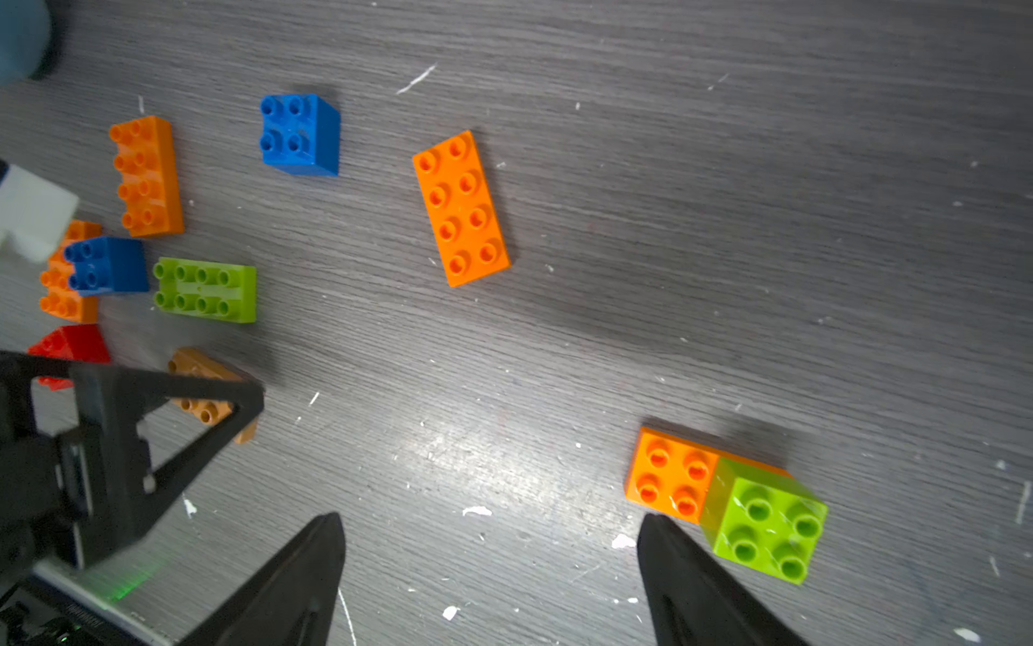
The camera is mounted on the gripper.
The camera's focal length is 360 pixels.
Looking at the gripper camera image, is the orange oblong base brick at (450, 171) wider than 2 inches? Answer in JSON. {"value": false}
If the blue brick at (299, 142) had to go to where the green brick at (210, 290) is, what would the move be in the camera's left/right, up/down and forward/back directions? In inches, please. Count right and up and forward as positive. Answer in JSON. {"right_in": -3.0, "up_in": -2.5, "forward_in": 1.6}
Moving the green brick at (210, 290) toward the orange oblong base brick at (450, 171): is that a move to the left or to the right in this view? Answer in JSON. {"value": "right"}
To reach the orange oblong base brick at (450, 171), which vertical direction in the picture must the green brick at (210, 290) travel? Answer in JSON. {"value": "up"}
